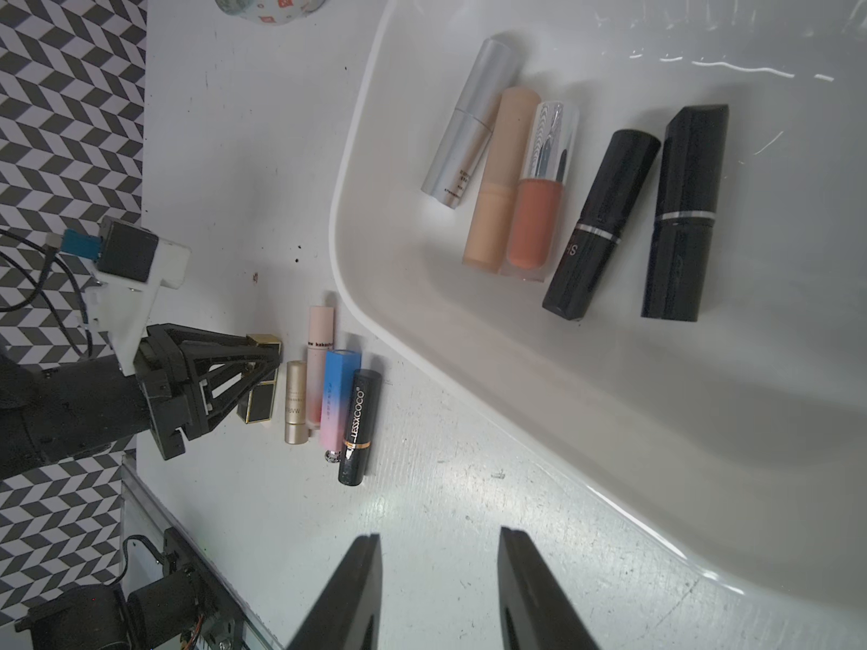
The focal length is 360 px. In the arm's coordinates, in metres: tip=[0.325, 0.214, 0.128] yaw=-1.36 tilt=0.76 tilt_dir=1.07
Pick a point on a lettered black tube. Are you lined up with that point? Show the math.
Lettered black tube: at (358, 429)
Where the gripper would land if lowered straight down: (555, 447)
Offset right in the picture: about -0.131 m
Offset up in the picture: about -0.009 m, after correcting for the viewing angle (in raw pixels, the point is above the landing spot)
Picture right, in the arm's axes = (cos(yaw), sin(yaw)) = (cos(-1.36), sin(-1.36)) = (0.209, -0.978)
Picture up, in the arm's axes = (-sin(yaw), cos(yaw)) = (0.978, 0.209)
Move = offset right * picture right + offset up * picture up = -0.131 * (0.209, -0.978) + (-0.009) * (0.978, 0.209) = (-0.036, 0.126) m
Target = tip + move = (0.325, 0.214) + (-0.036, 0.126) = (0.289, 0.340) m
Length of the move = sqrt((-0.036)^2 + 0.126^2) = 0.131 m
Lined up (within 0.02 m)? 0.131 >= 0.02, so no
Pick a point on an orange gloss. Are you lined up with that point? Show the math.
Orange gloss: at (539, 220)
Where the gripper would land if lowered straight down: (555, 447)
Offset right in the picture: about -0.002 m
Offset up in the picture: about 0.104 m
Picture right, in the arm's axes = (cos(yaw), sin(yaw)) = (cos(-1.36), sin(-1.36)) = (0.209, -0.978)
Picture up, in the arm's axes = (-sin(yaw), cos(yaw)) = (0.978, 0.209)
Move = offset right * picture right + offset up * picture up = -0.002 * (0.209, -0.978) + 0.104 * (0.978, 0.209) = (0.101, 0.024) m
Target = tip + move = (0.325, 0.214) + (0.101, 0.024) = (0.426, 0.238) m
Length of the move = sqrt(0.101^2 + 0.024^2) = 0.104 m
Lined up (within 0.02 m)? 0.104 >= 0.02, so no
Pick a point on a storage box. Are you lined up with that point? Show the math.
Storage box: at (602, 394)
Where the gripper would land if lowered straight down: (555, 447)
Offset right in the picture: about 0.021 m
Offset up in the picture: about 0.027 m
Picture right, in the arm's axes = (cos(yaw), sin(yaw)) = (cos(-1.36), sin(-1.36)) = (0.209, -0.978)
Picture up, in the arm's axes = (-sin(yaw), cos(yaw)) = (0.978, 0.209)
Move = offset right * picture right + offset up * picture up = 0.021 * (0.209, -0.978) + 0.027 * (0.978, 0.209) = (0.031, -0.015) m
Target = tip + move = (0.325, 0.214) + (0.031, -0.015) = (0.356, 0.199) m
Length of the move = sqrt(0.031^2 + (-0.015)^2) = 0.034 m
Lined up (within 0.02 m)? 0.034 >= 0.02, so no
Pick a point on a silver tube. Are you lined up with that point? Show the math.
Silver tube: at (474, 117)
Where the gripper would land if lowered straight down: (555, 447)
Offset right in the picture: about -0.035 m
Offset up in the picture: about 0.158 m
Picture right, in the arm's axes = (cos(yaw), sin(yaw)) = (cos(-1.36), sin(-1.36)) = (0.209, -0.978)
Picture up, in the arm's axes = (-sin(yaw), cos(yaw)) = (0.978, 0.209)
Move = offset right * picture right + offset up * picture up = -0.035 * (0.209, -0.978) + 0.158 * (0.978, 0.209) = (0.147, 0.067) m
Target = tip + move = (0.325, 0.214) + (0.147, 0.067) = (0.472, 0.281) m
Length of the move = sqrt(0.147^2 + 0.067^2) = 0.162 m
Lined up (within 0.02 m)? 0.162 >= 0.02, so no
